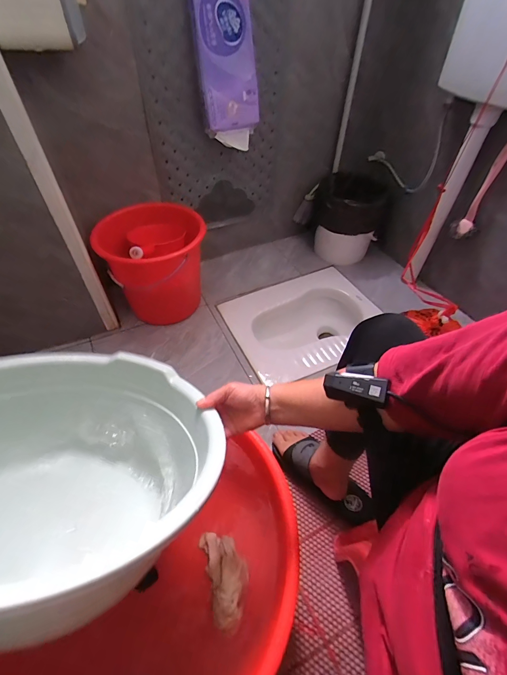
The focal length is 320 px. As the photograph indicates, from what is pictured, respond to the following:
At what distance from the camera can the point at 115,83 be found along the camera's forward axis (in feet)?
2.79

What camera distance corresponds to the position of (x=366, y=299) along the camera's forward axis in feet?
3.77

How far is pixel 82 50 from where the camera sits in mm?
800

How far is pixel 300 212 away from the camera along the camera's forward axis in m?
1.24

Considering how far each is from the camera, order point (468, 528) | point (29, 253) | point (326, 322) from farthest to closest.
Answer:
point (326, 322) → point (29, 253) → point (468, 528)

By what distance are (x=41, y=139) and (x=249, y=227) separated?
0.75 metres

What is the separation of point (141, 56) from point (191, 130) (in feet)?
0.66

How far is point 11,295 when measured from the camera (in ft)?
2.88

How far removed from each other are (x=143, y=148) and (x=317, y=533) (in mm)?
1138

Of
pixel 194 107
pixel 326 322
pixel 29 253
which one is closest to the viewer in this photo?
pixel 29 253

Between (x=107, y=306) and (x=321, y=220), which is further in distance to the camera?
(x=321, y=220)

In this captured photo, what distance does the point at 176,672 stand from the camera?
1.577 ft

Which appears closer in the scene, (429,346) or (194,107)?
(429,346)

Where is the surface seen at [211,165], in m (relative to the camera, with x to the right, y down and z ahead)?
(-0.142, -0.579, 1.068)

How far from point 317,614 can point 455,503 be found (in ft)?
1.79

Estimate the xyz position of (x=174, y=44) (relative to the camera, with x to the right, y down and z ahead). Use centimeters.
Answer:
(-20.2, -75.5, 81.6)

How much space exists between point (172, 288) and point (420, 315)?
805mm

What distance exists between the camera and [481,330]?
0.925ft

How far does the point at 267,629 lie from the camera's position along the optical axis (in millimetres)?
547

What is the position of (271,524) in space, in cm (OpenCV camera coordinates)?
(3.8, 38.9, 65.7)

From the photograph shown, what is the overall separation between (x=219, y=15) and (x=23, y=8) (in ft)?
1.52

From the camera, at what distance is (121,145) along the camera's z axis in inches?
37.41

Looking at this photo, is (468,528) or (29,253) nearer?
(468,528)
